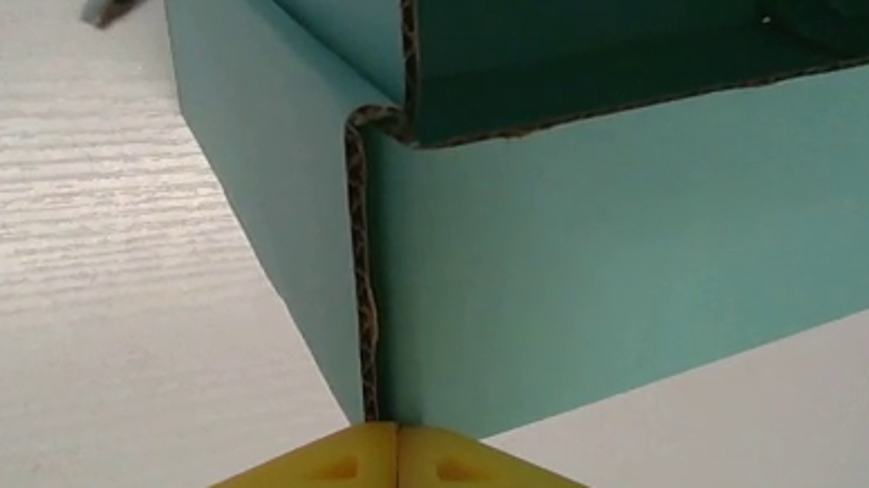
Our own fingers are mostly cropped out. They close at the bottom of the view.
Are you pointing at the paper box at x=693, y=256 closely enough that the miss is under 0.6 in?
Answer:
No
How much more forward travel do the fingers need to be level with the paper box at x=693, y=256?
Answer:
11 mm
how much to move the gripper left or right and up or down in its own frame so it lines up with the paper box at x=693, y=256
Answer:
Right: 30 mm / up: 20 mm
